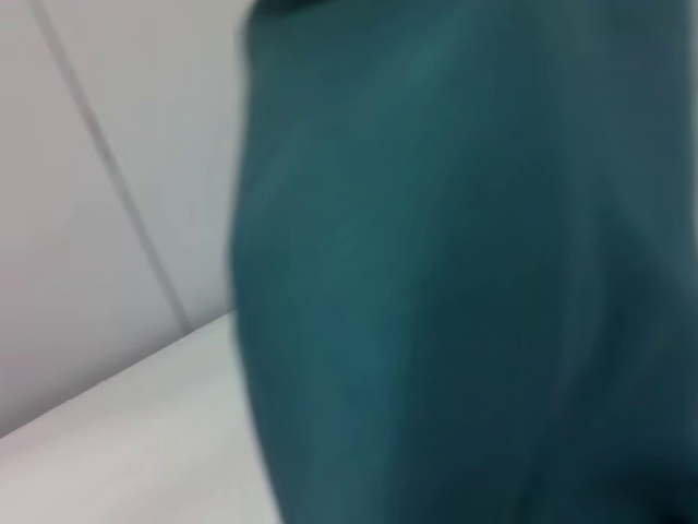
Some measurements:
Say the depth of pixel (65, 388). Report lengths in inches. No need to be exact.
25 inches
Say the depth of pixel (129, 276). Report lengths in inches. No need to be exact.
26 inches
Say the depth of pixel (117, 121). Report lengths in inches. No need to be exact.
25 inches
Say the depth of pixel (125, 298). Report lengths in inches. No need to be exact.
26 inches
